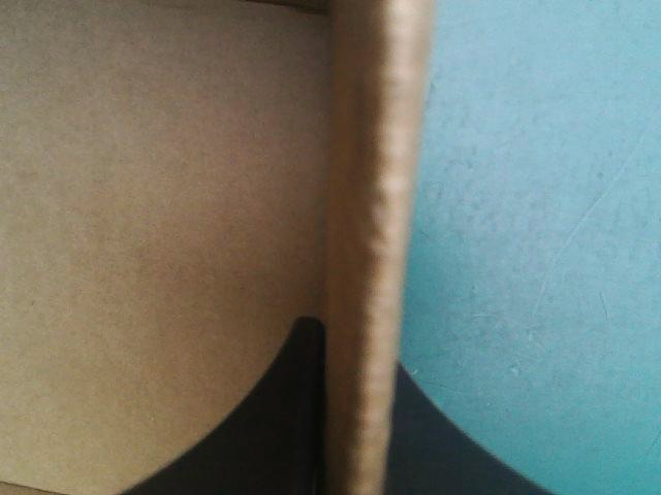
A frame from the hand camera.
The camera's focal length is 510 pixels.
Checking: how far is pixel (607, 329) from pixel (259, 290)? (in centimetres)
15.0
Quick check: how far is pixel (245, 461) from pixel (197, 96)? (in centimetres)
12.6
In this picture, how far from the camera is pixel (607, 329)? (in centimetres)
21.9
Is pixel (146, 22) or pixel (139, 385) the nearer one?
pixel (146, 22)
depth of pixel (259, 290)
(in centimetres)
17.7
